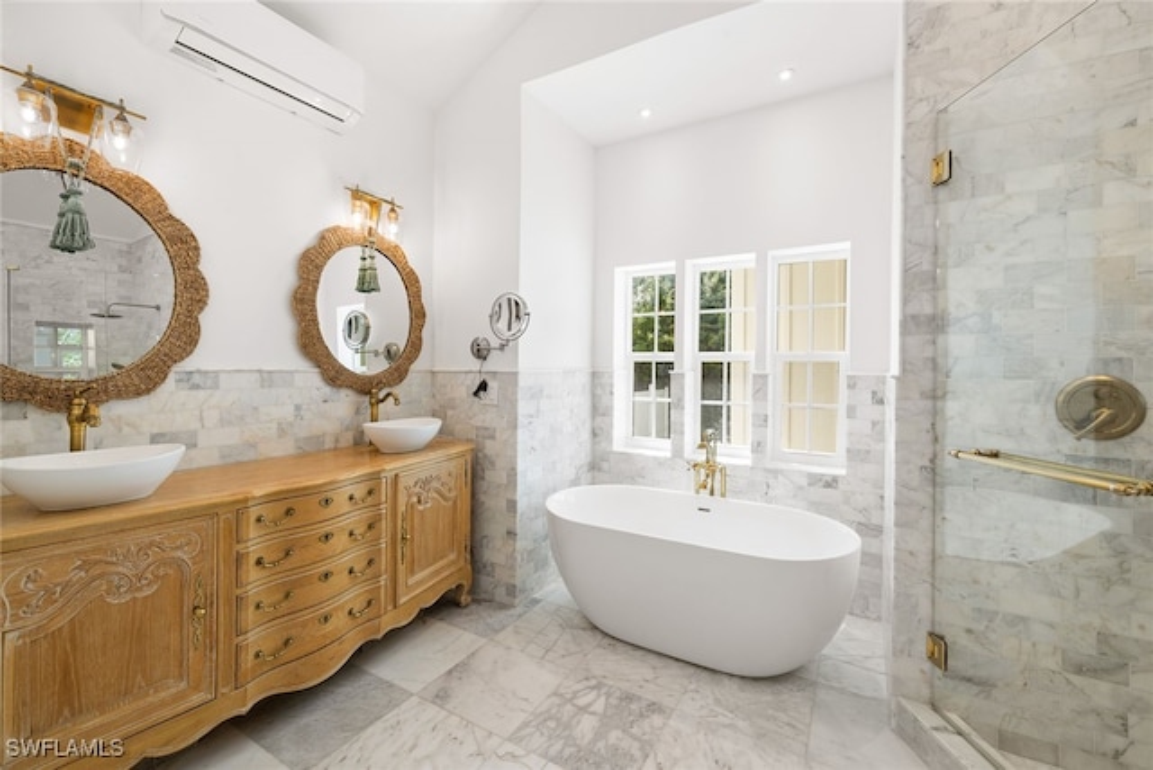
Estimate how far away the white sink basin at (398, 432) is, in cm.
235.5
